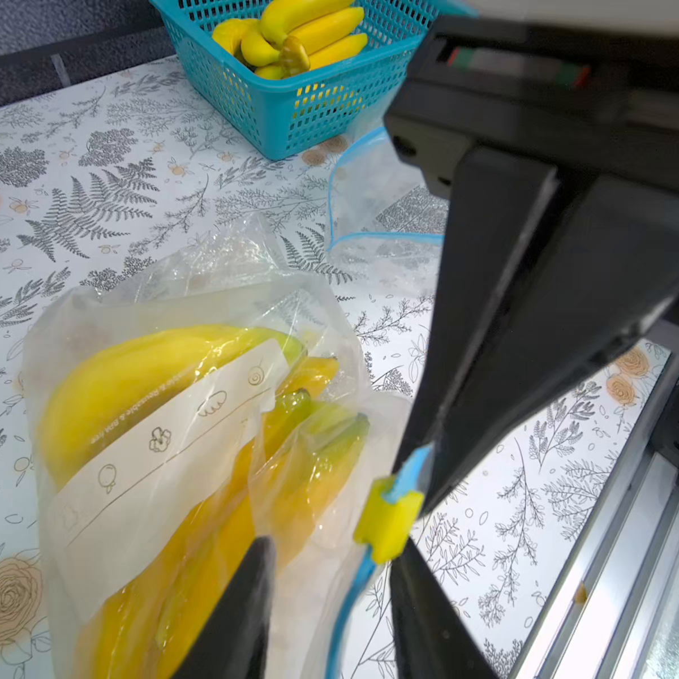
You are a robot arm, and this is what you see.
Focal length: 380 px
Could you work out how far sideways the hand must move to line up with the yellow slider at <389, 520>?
right 0.014 m

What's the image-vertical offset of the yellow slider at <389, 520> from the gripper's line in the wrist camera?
up 0.015 m

